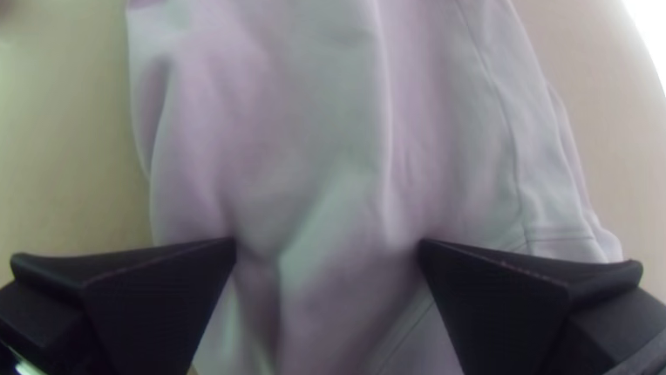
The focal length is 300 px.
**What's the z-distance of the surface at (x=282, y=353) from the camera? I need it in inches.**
It's 3.9 inches away.

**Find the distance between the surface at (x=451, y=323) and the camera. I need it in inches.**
Roughly 3.3 inches.

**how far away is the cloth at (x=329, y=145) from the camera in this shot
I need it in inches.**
It's 3.9 inches away.

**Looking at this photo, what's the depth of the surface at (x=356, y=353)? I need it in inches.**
Maybe 4.0 inches.

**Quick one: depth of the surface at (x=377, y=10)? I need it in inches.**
Roughly 3.9 inches from the viewpoint.

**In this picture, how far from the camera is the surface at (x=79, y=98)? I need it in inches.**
Roughly 3.9 inches.

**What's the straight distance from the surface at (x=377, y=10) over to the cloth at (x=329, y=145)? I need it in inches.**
Best guess: 2.3 inches.

